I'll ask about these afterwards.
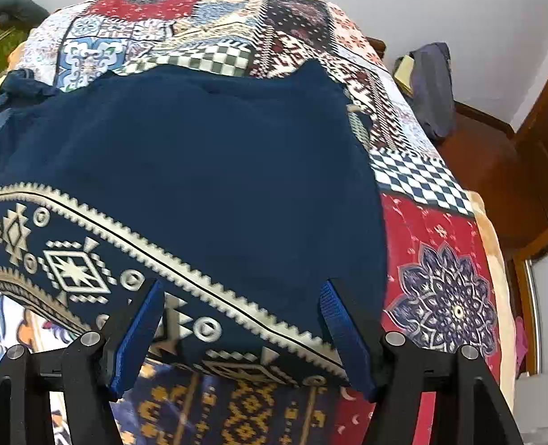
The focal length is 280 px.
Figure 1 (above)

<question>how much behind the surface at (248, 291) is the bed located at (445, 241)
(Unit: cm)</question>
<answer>7.6</answer>
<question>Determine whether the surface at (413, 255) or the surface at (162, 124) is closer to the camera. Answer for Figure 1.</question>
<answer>surface at (162, 124)</answer>
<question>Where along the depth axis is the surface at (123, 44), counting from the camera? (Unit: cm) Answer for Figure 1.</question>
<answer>35.8</answer>
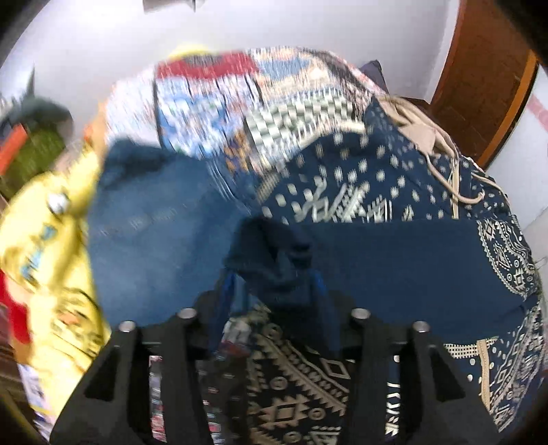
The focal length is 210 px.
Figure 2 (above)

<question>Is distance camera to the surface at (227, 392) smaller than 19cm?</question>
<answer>yes</answer>
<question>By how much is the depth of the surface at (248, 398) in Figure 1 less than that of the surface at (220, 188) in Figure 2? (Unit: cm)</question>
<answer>12.2</answer>
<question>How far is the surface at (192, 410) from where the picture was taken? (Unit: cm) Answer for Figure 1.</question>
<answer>12.5</answer>
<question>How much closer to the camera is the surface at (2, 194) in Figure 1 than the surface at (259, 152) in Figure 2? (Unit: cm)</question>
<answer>17.9</answer>
